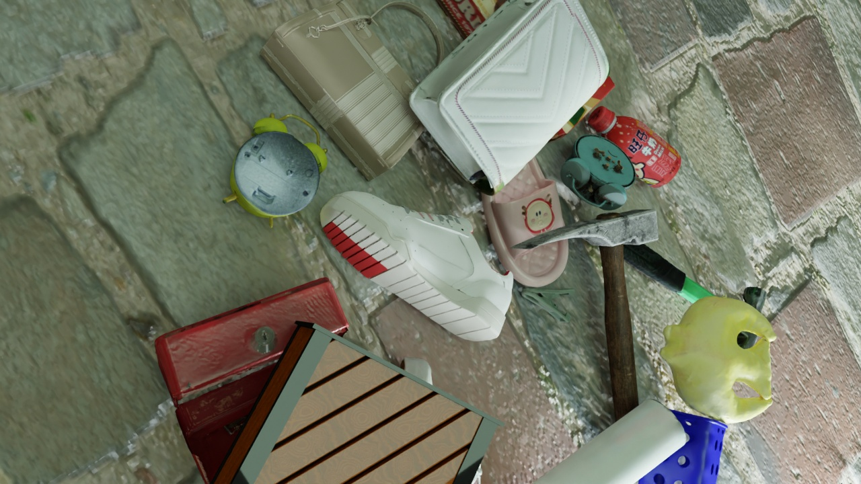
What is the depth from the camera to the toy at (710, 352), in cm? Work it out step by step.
Opposite edges: (722, 296), (722, 422)
True span parallel to the image plane: about 16.7 cm
Span in the image = 422 - 296 = 126 px
Focal length: about 620 px
Distance = focal length * true span / span in the image = 620 * 16.7 / 126 = 82.2 cm
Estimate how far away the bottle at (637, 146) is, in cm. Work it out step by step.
Opposite edges: (594, 109), (672, 178)
True span parallel to the image plane: about 14.1 cm
Span in the image = sqrt((672 - 594)^2 + (178 - 109)^2) = 104 px
Distance = focal length * true span / span in the image = 620 * 14.1 / 104 = 84.1 cm
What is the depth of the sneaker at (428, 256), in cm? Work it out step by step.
Opposite edges: (325, 204), (504, 321)
True span parallel to the image plane: about 23.3 cm
Span in the image = sqrt((504 - 325)^2 + (321 - 204)^2) = 214 px
Distance = focal length * true span / span in the image = 620 * 23.3 / 214 = 67.5 cm
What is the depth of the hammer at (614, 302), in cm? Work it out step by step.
Opposite edges: (616, 212), (616, 420)
True span parallel to the image plane: about 25.5 cm
Span in the image = 420 - 212 = 208 px
Distance = focal length * true span / span in the image = 620 * 25.5 / 208 = 76.0 cm
